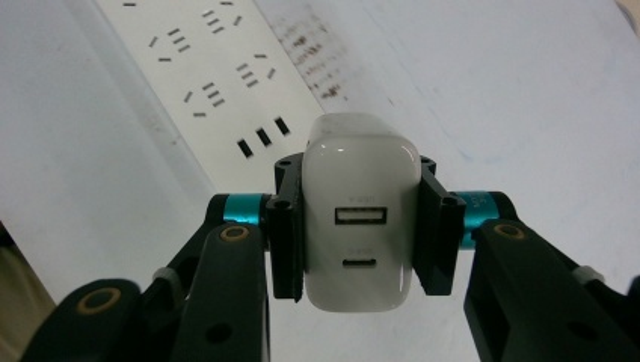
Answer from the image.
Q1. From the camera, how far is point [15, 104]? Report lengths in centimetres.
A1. around 22 cm

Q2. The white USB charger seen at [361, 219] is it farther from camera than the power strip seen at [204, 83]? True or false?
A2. false

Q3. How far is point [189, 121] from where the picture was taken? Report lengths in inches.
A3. around 8 in

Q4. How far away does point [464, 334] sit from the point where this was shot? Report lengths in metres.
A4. around 0.25 m

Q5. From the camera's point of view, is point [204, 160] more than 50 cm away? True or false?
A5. false

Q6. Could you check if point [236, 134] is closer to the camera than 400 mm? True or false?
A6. true

